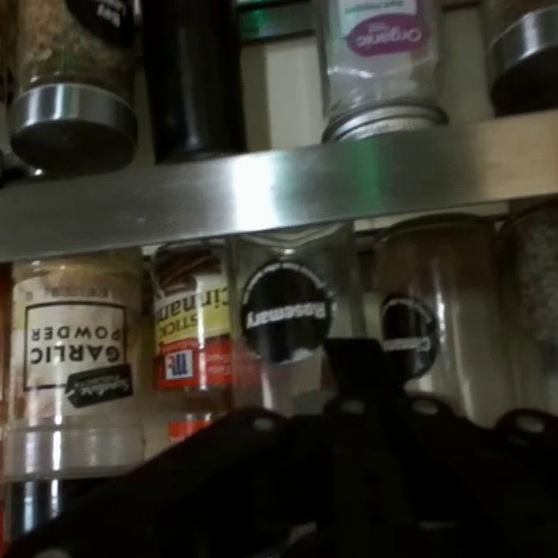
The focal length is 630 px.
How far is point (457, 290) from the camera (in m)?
0.22
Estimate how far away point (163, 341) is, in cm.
22.4
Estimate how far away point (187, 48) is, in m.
0.24
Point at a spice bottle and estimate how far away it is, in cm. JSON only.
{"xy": [72, 122], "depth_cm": 21.1}
